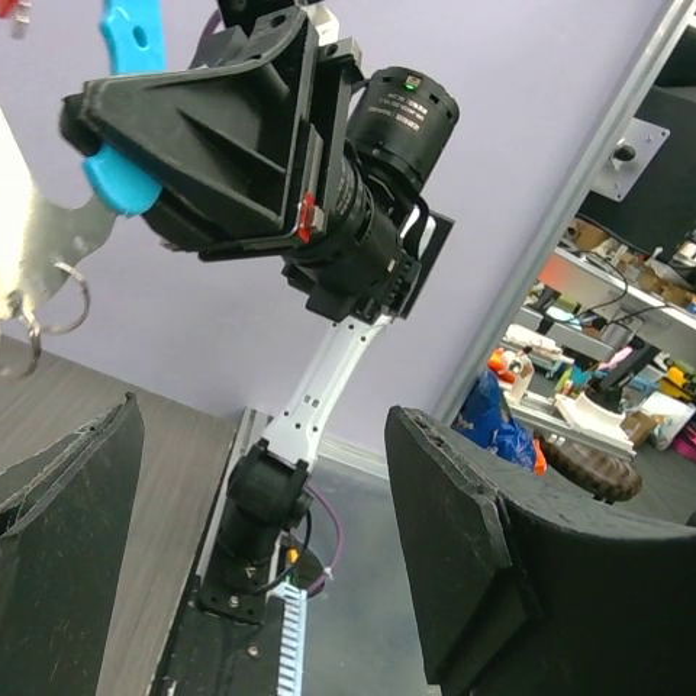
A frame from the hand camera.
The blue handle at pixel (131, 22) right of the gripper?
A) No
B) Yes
A
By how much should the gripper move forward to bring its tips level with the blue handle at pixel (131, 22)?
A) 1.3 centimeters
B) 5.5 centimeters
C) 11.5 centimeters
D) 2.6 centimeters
C
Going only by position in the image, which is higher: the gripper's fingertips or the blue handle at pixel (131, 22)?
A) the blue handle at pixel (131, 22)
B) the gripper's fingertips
A
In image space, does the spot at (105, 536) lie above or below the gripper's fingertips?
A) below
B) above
A
